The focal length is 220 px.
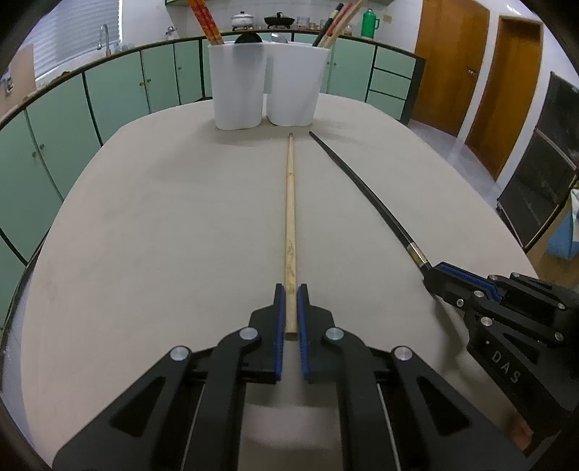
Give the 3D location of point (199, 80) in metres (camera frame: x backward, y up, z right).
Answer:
(-1.758, 1.626, -0.958)

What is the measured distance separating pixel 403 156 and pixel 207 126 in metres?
0.274

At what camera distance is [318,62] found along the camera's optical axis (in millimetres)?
212

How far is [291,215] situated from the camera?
6.46 inches

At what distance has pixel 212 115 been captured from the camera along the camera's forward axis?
0.987 ft

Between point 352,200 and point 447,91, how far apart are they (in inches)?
115.75

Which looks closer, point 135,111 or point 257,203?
point 257,203

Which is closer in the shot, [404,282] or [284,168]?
[404,282]

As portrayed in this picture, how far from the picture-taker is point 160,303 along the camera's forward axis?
0.116 meters

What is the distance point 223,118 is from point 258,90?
0.058 meters

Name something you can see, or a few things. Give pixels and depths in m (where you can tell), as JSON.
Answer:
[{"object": "beige table", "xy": [163, 217], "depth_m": 0.161}, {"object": "white bins", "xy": [292, 86], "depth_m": 0.235}, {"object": "green thermos", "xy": [369, 24]}, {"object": "faucet", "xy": [108, 49]}, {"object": "wood chopstick", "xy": [290, 217], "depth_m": 0.163}]

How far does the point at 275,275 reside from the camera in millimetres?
135

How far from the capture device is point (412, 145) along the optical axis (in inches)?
11.33

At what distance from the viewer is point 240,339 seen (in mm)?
75

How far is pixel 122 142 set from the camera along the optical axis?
26.2 cm

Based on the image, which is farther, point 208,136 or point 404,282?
point 208,136

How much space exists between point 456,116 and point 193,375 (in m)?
3.238

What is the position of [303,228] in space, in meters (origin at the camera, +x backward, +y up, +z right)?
(-0.161, 0.006, 0.009)
